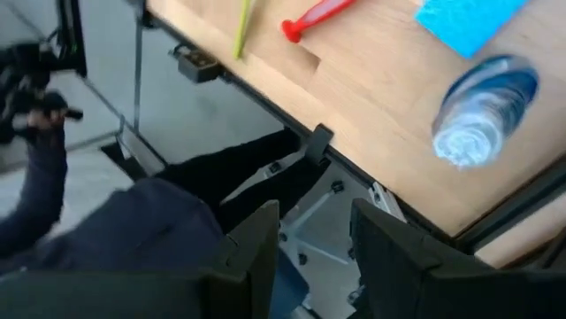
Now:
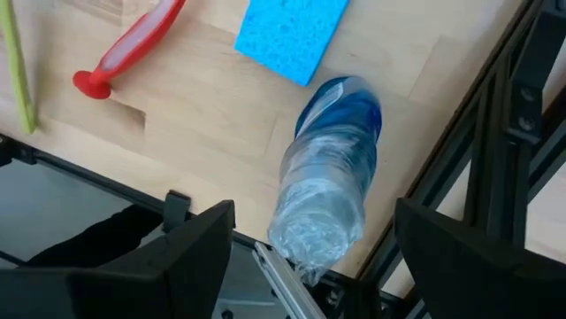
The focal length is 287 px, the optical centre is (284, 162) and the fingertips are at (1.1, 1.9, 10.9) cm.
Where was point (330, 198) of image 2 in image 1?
[484, 126]
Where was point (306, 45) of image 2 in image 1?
[482, 23]
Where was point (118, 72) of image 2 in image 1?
[314, 24]
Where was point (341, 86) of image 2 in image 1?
[505, 62]
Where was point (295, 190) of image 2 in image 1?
[457, 119]
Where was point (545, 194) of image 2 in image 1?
out of view
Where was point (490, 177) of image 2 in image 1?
out of view
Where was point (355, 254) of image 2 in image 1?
[460, 217]
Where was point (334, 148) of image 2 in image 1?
[493, 102]
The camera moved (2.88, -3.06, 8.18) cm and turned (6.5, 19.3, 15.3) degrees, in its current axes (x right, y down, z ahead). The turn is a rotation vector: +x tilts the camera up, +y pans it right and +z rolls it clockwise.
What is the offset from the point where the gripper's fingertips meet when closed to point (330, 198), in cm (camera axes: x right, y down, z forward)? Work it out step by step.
Match in image 1: (484, 126)
Lens distortion: small
With the camera's turn undone = (484, 126) rotated by (-6.5, -19.3, -15.3) degrees = (354, 130)
Disparity in y = 130 - 198 = -68 px
Pixels from centre = 130 - 162 = -32 px
Depth = (focal length * move down - pixels from centre * move ahead) / disparity = (287 * (-3.06) - (-32) * 8.18) / (-68) = (-878.22 - (-261.76)) / (-68) = -616.46 / (-68) = 9.1 cm
Right of the camera = (x - centre x) * depth / focal length = (330 - 284) * 9.1 / 287 = 1.5 cm
Down from the camera = (y - centre y) * depth / focal length = (198 - 162) * 9.1 / 287 = 1.1 cm
Offset = (right, down, depth) - fingertips = (1.5, 1.1, 9.1) - (1.1, 1.9, 10.9) = (0.4, -0.8, -1.8) cm
Between the fingers? maybe
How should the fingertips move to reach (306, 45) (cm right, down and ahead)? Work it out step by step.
Match in image 1: (482, 23)
Lens distortion: small, but the parallax is too slight for a reliable depth
Depth by eye: about 20.3 cm
Right of the camera = (x - centre x) * depth / focal length = (306 - 284) * 20.3 / 287 = 1.6 cm
Down from the camera = (y - centre y) * depth / focal length = (45 - 162) * 20.3 / 287 = -8.3 cm
Offset = (right, down, depth) - fingertips = (1.6, -8.3, 20.3) - (1.1, 1.9, 10.9) = (0.5, -10.2, 9.4) cm
Between the fingers? no
